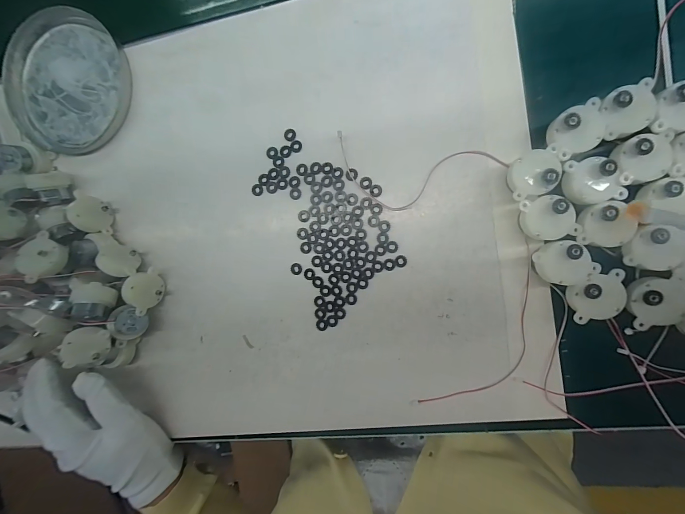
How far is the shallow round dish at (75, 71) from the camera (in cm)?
29.6
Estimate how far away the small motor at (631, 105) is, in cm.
21.3
